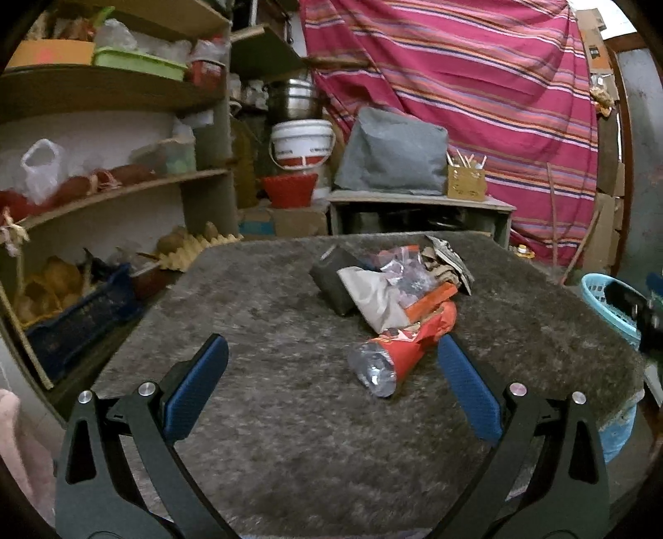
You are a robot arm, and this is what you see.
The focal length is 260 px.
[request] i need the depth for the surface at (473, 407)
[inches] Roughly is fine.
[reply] About 3 in
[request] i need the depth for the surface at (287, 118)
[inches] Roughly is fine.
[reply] About 40 in
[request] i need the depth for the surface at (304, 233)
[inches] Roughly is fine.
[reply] About 35 in
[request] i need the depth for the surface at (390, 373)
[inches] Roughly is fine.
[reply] About 8 in
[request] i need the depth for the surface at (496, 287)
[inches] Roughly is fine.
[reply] About 14 in
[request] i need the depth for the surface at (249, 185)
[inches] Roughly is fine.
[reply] About 41 in
